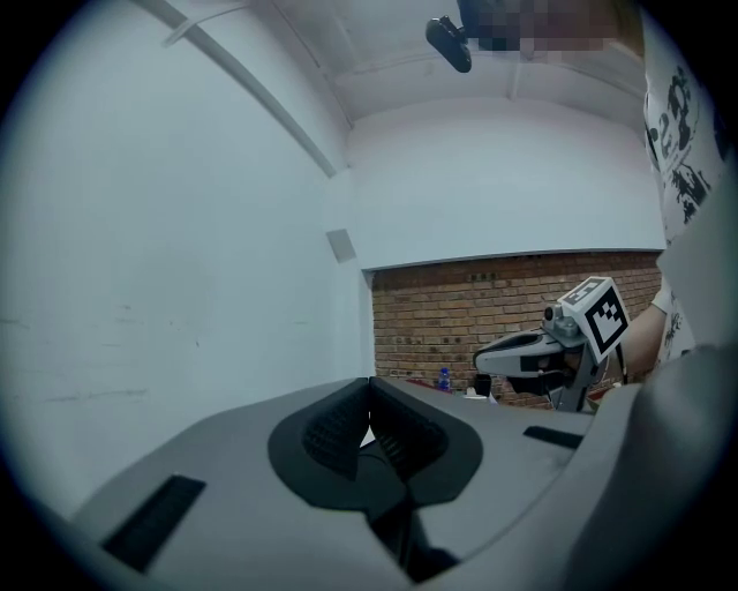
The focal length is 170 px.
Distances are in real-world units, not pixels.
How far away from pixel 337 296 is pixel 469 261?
3.450 feet

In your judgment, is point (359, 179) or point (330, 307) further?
point (359, 179)

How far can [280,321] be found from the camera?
78.5 cm

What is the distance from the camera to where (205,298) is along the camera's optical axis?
470mm

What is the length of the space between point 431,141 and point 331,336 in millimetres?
1888

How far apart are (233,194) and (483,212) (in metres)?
1.496

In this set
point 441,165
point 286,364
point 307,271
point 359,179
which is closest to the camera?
point 286,364

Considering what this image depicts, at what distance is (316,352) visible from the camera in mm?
1012

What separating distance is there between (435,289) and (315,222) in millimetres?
994

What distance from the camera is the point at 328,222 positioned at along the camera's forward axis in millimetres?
1226

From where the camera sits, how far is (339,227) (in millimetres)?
1189

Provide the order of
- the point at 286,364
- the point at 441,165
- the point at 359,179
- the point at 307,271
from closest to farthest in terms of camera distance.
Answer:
the point at 286,364, the point at 307,271, the point at 441,165, the point at 359,179

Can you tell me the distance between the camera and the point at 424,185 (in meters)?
1.223

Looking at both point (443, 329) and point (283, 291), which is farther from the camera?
point (443, 329)

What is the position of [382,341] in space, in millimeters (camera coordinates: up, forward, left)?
(-385, 1391, -110)

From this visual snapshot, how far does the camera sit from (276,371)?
0.724 metres

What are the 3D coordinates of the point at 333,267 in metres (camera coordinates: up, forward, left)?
(0.201, 1.279, 0.261)

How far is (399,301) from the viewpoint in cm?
137.5

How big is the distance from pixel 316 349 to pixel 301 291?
1.205ft

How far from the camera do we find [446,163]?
118.0 cm

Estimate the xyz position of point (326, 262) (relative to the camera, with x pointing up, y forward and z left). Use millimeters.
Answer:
(222, 1196, 294)

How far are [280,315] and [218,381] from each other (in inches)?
15.67

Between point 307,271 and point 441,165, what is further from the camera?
point 441,165
